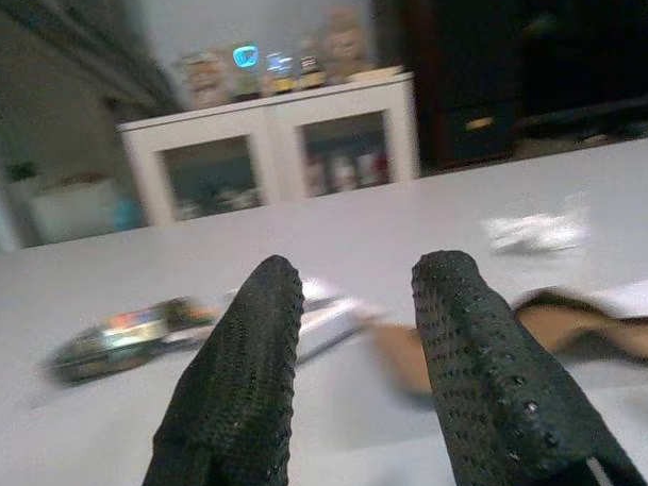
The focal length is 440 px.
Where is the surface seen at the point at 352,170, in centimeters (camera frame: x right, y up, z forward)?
(8.1, 20.6, 122.7)

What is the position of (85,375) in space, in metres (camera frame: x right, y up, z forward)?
(-0.191, -0.106, 0.341)

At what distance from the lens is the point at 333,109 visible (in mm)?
1109

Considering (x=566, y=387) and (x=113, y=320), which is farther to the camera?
(x=113, y=320)

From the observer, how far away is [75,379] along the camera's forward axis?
0.343 metres

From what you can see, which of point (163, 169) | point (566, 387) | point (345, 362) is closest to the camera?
point (566, 387)

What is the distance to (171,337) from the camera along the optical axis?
37.4 cm

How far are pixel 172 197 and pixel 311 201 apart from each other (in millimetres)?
512

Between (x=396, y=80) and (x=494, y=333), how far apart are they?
1.140 m

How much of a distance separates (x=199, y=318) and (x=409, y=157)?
0.915m

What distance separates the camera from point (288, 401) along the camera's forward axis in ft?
0.226

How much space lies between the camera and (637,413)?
231 millimetres

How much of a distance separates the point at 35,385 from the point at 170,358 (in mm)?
113

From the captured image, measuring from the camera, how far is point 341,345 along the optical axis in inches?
13.39

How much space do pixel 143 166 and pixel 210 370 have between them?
1.129m

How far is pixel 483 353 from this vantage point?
0.064 meters

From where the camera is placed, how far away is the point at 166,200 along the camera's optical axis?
111.4cm

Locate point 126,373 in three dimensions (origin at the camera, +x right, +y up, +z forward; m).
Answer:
(-0.162, -0.107, 0.350)

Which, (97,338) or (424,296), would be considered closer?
(424,296)

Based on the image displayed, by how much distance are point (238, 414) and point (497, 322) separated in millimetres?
41

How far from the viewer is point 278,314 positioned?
7.4cm

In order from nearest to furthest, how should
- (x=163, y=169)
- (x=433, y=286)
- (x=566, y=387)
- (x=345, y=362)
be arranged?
(x=566, y=387) < (x=433, y=286) < (x=345, y=362) < (x=163, y=169)

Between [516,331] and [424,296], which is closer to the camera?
[516,331]
